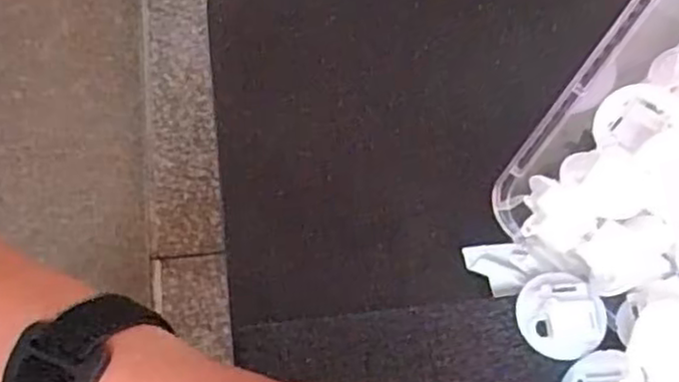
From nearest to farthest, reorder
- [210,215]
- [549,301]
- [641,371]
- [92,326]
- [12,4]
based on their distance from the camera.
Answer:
[92,326]
[641,371]
[549,301]
[210,215]
[12,4]

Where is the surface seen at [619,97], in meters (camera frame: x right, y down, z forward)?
(0.110, -0.037, 0.280)

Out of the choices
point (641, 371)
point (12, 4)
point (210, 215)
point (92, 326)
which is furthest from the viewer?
point (12, 4)

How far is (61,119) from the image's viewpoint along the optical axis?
3.853 ft

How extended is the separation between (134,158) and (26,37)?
0.322 m

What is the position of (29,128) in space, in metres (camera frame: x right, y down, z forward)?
(-0.532, -0.108, 1.164)

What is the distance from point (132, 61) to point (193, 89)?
129 mm

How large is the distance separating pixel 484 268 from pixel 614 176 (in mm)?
66

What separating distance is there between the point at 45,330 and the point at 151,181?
94.9 cm

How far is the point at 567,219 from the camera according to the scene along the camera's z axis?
11.03 inches

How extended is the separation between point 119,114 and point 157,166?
12.3 centimetres

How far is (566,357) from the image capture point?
0.277m

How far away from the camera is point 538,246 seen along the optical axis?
301 mm

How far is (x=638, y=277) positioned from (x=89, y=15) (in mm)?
1219

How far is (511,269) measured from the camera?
0.306 metres

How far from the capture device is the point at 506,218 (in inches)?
11.87

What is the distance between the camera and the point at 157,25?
1.324 meters

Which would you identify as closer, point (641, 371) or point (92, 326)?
point (92, 326)

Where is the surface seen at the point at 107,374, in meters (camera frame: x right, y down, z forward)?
(-0.073, 0.058, 0.219)

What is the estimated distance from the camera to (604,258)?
281mm

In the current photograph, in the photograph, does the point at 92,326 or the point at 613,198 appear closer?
the point at 92,326

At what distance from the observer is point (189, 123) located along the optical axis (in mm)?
1206

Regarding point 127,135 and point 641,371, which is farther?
point 127,135
